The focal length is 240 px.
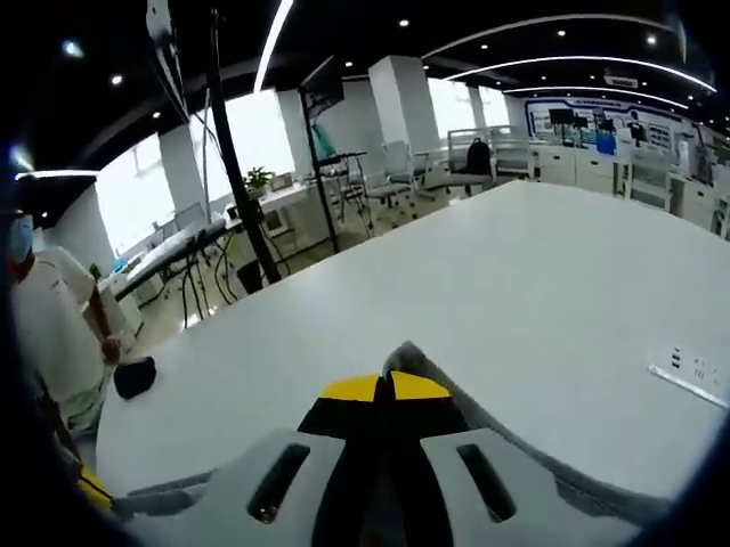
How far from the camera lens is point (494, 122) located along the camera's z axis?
501.4cm

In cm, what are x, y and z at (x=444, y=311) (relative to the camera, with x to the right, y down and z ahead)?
(6.6, 4.5, 22.9)

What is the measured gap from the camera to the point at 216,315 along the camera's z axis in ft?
1.032

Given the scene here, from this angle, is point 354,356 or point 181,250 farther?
point 181,250

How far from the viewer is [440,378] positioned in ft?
0.518

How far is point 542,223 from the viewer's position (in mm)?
353

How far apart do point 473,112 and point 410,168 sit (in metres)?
3.664

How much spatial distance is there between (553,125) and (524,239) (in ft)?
18.389

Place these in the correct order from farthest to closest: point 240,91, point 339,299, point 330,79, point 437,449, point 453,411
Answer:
point 240,91, point 330,79, point 339,299, point 453,411, point 437,449

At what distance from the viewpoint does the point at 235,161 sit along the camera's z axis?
1.457ft

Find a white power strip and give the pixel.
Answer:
[691,370]

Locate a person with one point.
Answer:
(57, 331)

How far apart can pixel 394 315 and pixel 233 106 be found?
4782mm

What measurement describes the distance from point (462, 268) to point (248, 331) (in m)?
0.281

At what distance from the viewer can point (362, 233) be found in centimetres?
274.1

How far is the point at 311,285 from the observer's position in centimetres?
33.4

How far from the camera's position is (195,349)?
24.3 cm

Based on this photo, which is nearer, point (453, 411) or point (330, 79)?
point (453, 411)

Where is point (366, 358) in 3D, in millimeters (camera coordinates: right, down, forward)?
(-9, 79, 197)
